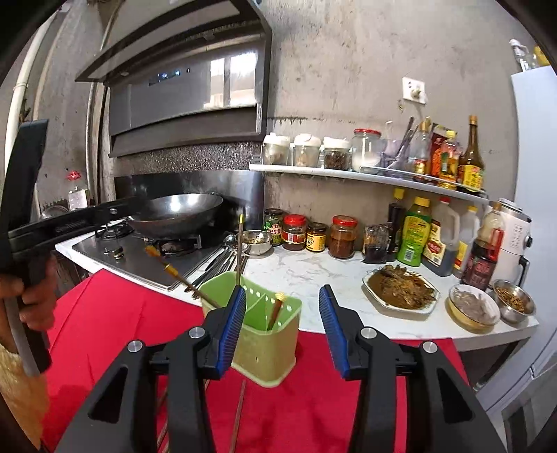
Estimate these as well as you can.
For this image, is the camera closer to point <264, 371> or not, when compared with point <109, 190>? -> yes
dist point <337, 142> to point <219, 288>? A rough figure will do. -> approx. 492 mm
How far away from the viewer does point <232, 149> sit? A rough figure will do. -> approx. 736 mm
Need depth of point <299, 95> from the camera. A rough figure will do. -> approx. 611 mm
